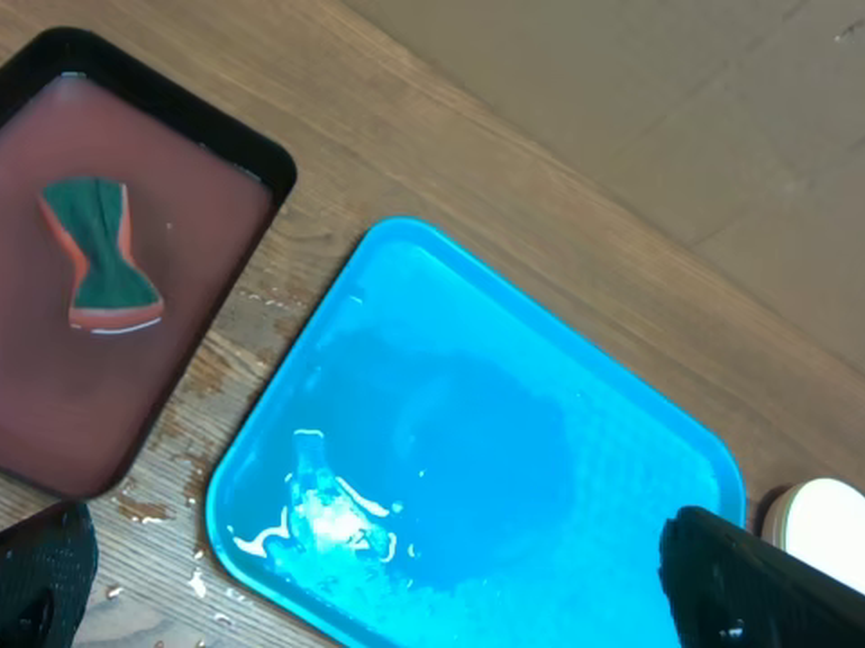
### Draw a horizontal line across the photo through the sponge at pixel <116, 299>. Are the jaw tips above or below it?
Below.

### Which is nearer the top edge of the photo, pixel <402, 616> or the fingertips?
The fingertips.

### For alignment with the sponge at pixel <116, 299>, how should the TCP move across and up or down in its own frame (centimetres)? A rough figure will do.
Left: 15 cm / down: 6 cm.

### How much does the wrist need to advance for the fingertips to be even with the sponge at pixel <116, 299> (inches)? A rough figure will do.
~9 in.

